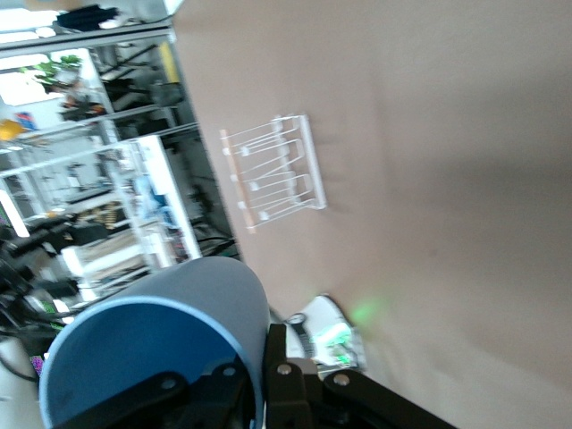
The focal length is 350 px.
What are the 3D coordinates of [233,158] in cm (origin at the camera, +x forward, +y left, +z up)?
(79.9, 12.6, 13.2)

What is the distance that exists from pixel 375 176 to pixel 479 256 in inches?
9.09

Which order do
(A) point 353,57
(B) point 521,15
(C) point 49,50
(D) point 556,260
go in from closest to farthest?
(B) point 521,15, (D) point 556,260, (A) point 353,57, (C) point 49,50

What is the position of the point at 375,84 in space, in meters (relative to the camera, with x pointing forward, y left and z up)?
(0.584, -0.148, 0.223)

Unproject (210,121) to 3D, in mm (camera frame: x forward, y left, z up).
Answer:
(1314, 296, 361)

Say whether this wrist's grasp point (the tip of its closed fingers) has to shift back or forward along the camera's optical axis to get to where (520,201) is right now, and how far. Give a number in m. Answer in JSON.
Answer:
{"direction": "forward", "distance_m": 0.287}

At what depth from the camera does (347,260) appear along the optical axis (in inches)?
33.88

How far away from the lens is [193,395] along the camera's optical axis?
0.349 feet

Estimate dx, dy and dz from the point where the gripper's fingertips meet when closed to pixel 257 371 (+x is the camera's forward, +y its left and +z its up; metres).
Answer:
(-0.046, 0.000, 0.006)

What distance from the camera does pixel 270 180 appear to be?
1023mm

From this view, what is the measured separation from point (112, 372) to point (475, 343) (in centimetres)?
62.9

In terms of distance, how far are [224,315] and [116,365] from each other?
0.073 metres

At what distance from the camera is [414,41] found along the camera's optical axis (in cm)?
49.6

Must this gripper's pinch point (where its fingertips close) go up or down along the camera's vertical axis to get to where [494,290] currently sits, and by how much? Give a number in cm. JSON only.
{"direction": "down", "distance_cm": 5.5}

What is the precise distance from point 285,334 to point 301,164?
748 mm

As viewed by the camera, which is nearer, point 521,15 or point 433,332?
point 521,15

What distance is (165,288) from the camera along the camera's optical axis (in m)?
0.125

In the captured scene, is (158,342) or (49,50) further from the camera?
(49,50)

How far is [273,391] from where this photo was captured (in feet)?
0.340

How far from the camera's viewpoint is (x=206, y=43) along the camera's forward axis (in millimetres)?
1092

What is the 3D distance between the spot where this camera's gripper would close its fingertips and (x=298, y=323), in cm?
85.2

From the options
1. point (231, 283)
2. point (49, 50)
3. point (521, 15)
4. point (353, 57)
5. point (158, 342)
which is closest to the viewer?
point (231, 283)

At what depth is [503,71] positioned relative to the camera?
0.413m

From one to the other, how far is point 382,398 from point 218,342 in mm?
126

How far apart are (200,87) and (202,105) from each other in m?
0.074

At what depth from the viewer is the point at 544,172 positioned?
0.414 m

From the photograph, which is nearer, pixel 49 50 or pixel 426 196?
pixel 426 196
